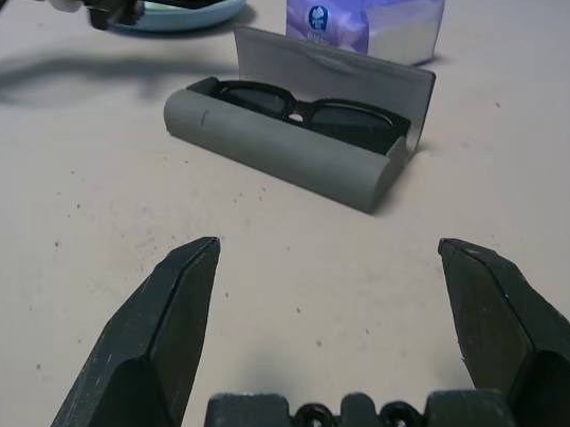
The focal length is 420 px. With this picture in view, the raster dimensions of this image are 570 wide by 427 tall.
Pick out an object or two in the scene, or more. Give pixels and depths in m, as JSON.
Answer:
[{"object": "case", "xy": [290, 149], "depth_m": 0.238}]

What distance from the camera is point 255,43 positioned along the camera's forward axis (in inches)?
11.89

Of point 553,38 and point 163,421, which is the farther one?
point 553,38

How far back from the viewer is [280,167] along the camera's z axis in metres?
0.245

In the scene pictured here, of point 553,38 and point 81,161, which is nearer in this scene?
point 81,161

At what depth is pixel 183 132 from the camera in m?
0.271

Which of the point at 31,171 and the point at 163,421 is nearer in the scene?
the point at 163,421

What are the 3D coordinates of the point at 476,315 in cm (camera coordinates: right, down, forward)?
(4.6, 2.5, 10.0)

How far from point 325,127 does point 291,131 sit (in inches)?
1.11

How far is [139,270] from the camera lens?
187mm

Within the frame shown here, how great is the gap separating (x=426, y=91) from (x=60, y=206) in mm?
220

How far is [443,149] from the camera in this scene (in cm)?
28.4

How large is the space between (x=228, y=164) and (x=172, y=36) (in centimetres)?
24.7

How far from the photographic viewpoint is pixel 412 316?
17.6 centimetres

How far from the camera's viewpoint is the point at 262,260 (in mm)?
196

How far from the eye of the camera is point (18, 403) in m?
0.139

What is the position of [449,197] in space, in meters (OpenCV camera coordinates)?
(0.096, -0.010, 0.242)

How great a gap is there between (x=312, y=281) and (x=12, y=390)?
0.394 ft
